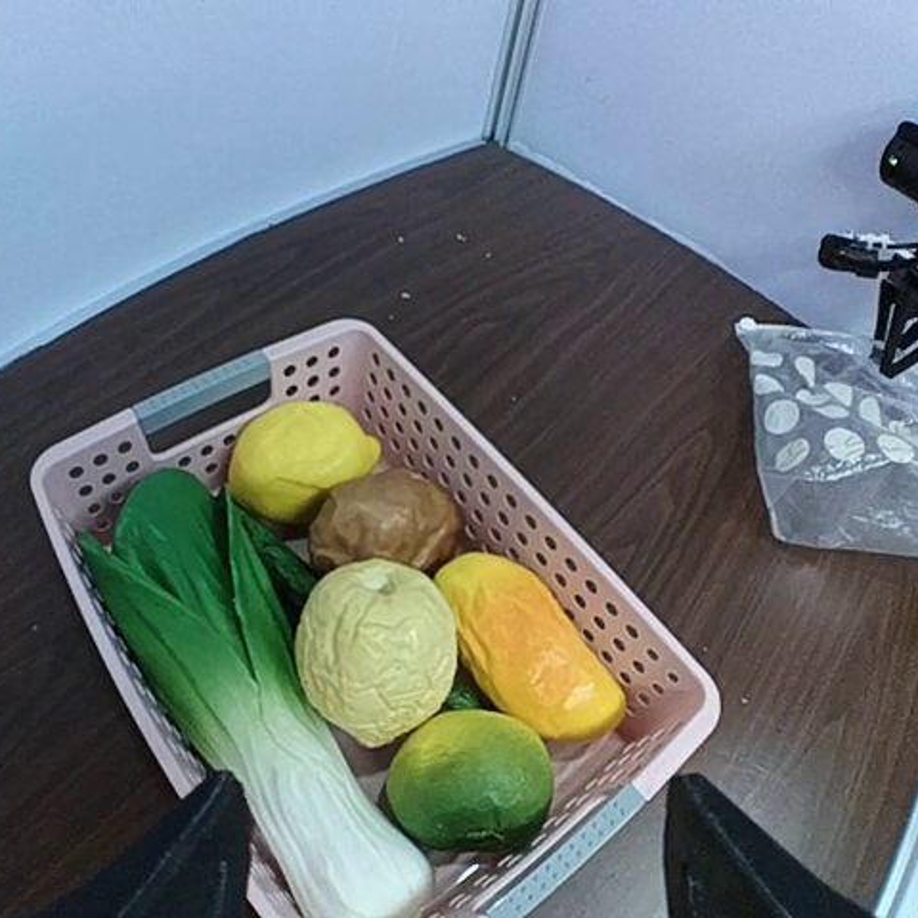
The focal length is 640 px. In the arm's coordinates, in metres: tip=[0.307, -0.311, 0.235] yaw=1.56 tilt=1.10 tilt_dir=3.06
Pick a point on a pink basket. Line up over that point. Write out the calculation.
Pink basket: pixel (343, 362)
Spot straight below the gripper: (395, 870)
Error right in the picture ≈ -0.047 m
Error up in the picture ≈ 0.272 m
Picture right, in the arm's axes = (cos(yaw), sin(yaw)) = (cos(1.56), sin(1.56)) = (0.011, 1.000)
Picture up, in the arm's axes = (-sin(yaw), cos(yaw)) = (-1.000, 0.011)
Move = error right × picture right + error up × picture up = -0.047 × (0.011, 1.000) + 0.272 × (-1.000, 0.011) = (-0.273, -0.044) m
New position = tip + move = (0.307, -0.311) + (-0.273, -0.044) = (0.034, -0.355) m
Length of the move = √((-0.273)² + (-0.044)²) = 0.277 m
Lined up before moving (within 0.02 m)? 0.277 ≥ 0.02, so no
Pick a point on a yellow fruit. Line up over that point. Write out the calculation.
Yellow fruit: pixel (530, 660)
Spot straight below the gripper: (395, 870)
Error right in the picture ≈ 0.060 m
Error up in the picture ≈ 0.099 m
Picture right, in the arm's axes = (cos(yaw), sin(yaw)) = (cos(1.56), sin(1.56)) = (0.011, 1.000)
Picture up, in the arm's axes = (-sin(yaw), cos(yaw)) = (-1.000, 0.011)
Move = error right × picture right + error up × picture up = 0.060 × (0.011, 1.000) + 0.099 × (-1.000, 0.011) = (-0.098, 0.061) m
New position = tip + move = (0.307, -0.311) + (-0.098, 0.061) = (0.209, -0.250) m
Length of the move = √((-0.098)² + 0.061²) = 0.115 m
Lined up before moving (within 0.02 m)? 0.115 ≥ 0.02, so no
